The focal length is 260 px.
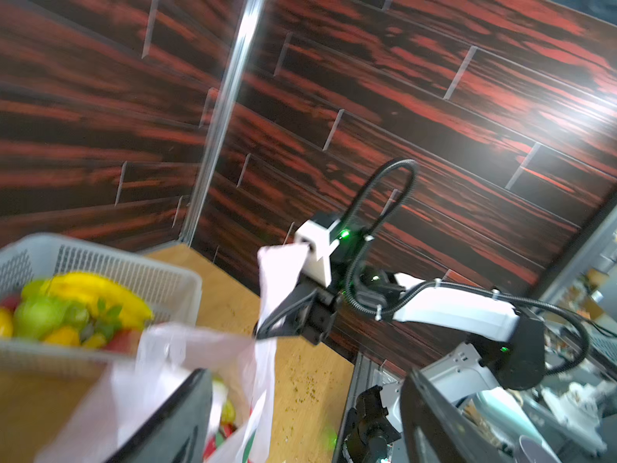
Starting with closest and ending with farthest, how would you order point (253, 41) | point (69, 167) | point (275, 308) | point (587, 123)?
point (275, 308) < point (69, 167) < point (587, 123) < point (253, 41)

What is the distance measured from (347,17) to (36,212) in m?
0.81

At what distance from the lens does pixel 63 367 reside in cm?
41.2

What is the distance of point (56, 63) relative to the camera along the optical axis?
1.407ft

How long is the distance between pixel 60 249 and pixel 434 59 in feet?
3.06

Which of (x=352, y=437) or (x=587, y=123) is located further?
(x=587, y=123)

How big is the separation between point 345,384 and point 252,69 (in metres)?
0.89

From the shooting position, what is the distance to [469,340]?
0.47 metres

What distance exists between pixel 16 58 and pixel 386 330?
3.105ft

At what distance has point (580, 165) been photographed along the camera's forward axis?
23.06 inches

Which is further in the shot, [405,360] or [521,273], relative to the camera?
[405,360]

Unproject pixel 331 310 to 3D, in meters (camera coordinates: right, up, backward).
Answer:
(0.028, -0.091, -0.316)

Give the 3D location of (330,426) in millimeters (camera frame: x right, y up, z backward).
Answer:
(49, -411, -581)

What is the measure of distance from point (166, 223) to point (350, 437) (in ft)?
2.53

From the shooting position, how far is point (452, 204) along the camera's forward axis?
674 millimetres

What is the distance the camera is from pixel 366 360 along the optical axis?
2.671 feet

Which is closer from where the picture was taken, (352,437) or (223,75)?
(352,437)

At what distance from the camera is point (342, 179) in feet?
2.45

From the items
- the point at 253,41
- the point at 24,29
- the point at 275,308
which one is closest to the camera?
the point at 275,308

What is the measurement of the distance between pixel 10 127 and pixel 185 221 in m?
0.54

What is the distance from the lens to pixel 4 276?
1.504 feet

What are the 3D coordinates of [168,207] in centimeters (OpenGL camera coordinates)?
(-45.2, 7.1, -82.8)

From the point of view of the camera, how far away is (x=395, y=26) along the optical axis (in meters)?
0.64
